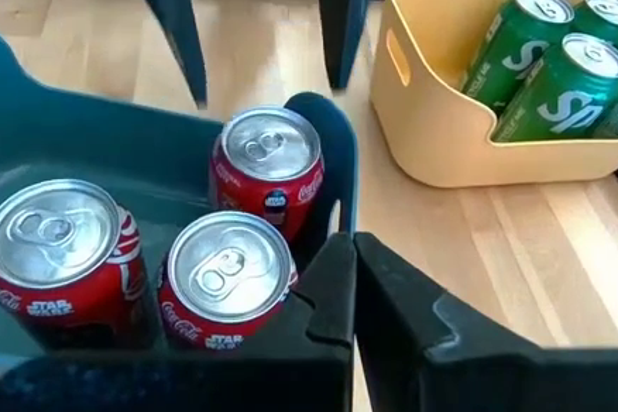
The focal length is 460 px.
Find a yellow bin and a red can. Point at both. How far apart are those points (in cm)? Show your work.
Yellow bin: pixel (445, 0), depth ≈ 44.4 cm
Red can: pixel (265, 154), depth ≈ 24.7 cm
Offset across the image ≈ 22.5 cm
Depth offset = 44.4 − 24.7 = 19.7 cm
Distance = √(offset across the image² + depth offset²) = √(22.5² + 19.7²) = 29.9 cm
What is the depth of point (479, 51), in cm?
44.5
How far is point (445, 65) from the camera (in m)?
0.500
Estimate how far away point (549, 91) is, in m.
0.373
